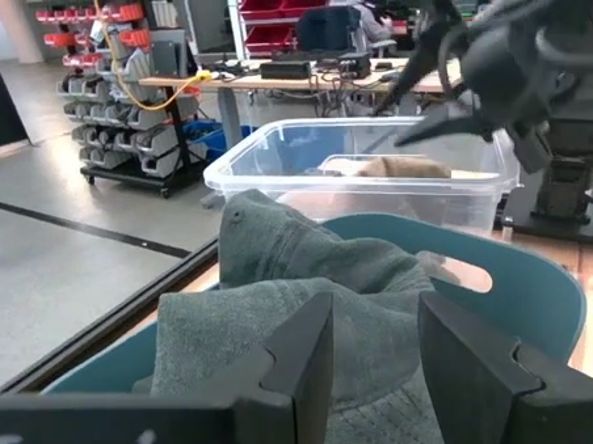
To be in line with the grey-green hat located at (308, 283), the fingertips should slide 2 cm to the left.
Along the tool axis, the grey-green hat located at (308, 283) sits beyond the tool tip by 7 cm.
